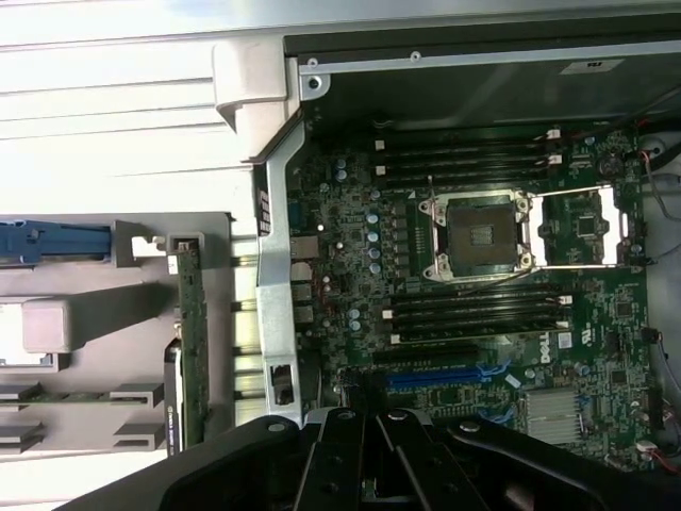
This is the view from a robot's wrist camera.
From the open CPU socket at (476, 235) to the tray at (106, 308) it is 28.2 centimeters.
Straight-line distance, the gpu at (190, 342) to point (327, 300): 11.0 centimeters.
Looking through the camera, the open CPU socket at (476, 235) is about 35.0 centimeters away.
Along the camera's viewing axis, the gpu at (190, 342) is 30.4 centimeters out.
